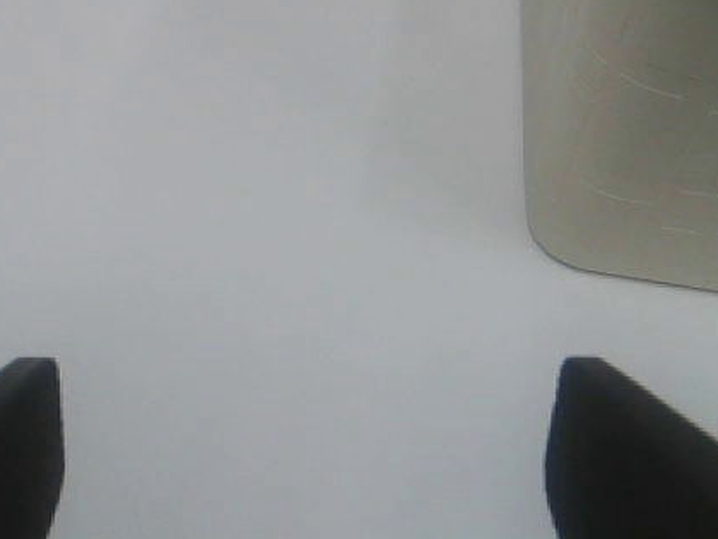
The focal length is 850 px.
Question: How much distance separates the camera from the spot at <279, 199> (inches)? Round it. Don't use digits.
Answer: nineteen inches

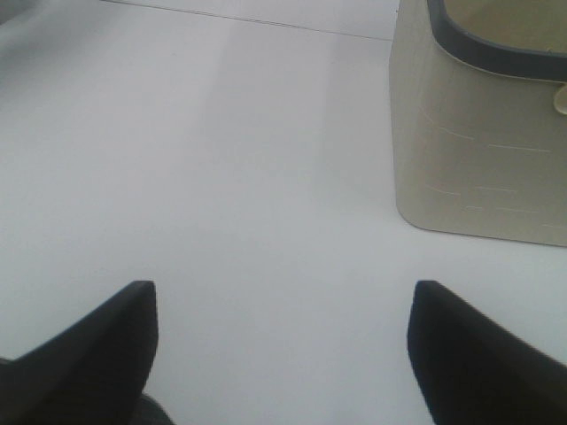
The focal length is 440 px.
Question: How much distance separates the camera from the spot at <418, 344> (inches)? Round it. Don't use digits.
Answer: five inches

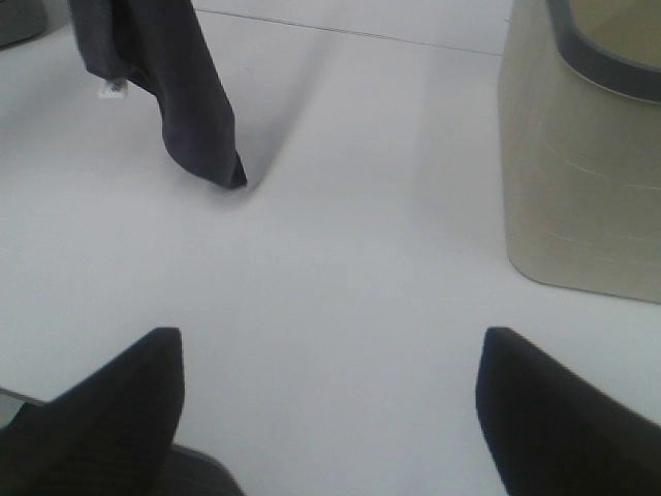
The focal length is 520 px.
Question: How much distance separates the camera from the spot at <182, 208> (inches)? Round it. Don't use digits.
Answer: nineteen inches

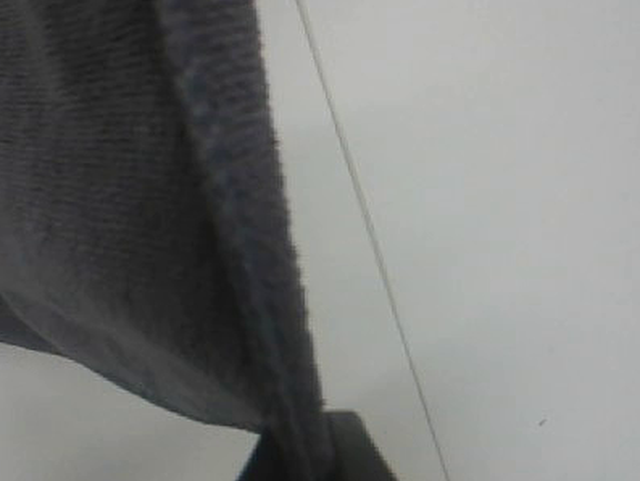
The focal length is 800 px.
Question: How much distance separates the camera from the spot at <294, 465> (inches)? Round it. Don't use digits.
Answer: four inches

